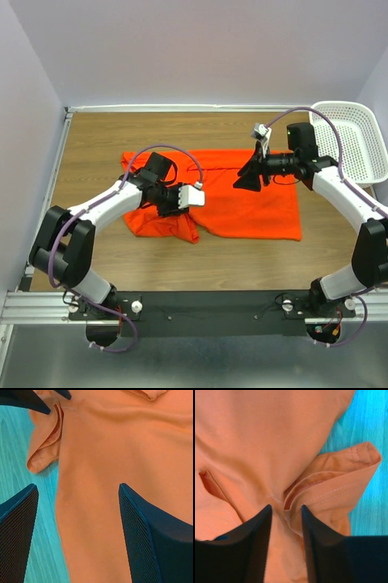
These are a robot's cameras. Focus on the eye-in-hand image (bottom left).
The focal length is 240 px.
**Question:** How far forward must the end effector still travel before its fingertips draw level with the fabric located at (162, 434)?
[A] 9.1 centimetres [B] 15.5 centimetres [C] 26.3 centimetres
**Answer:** B

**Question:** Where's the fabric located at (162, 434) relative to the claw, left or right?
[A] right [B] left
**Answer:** A

